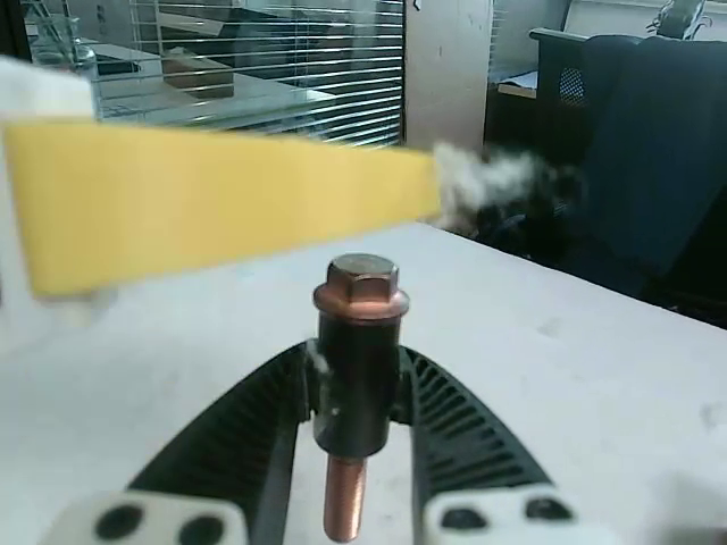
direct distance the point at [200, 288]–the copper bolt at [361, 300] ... 29.4 cm
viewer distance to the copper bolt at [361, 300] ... 11.7 cm
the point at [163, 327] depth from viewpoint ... 34.2 cm
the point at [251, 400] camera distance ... 10.8 cm
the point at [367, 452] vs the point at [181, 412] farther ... The point at [181, 412]
